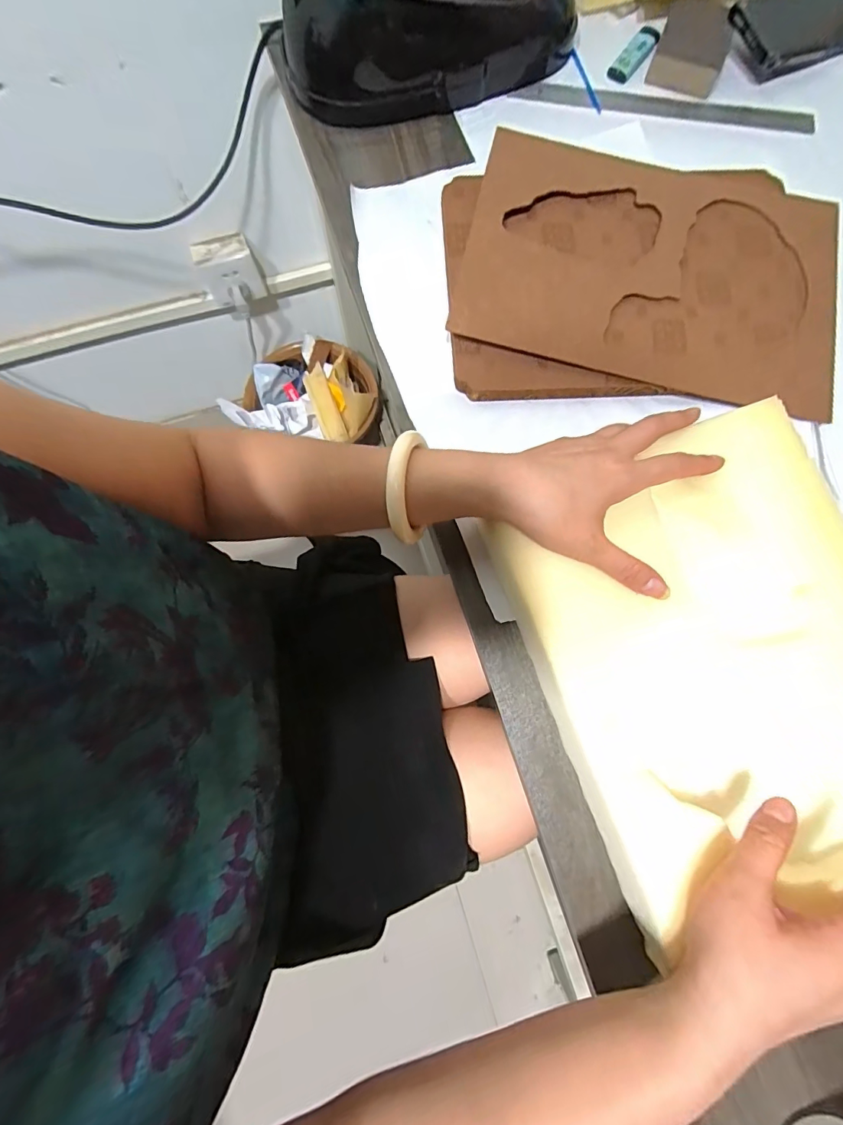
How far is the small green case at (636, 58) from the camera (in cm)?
49.0
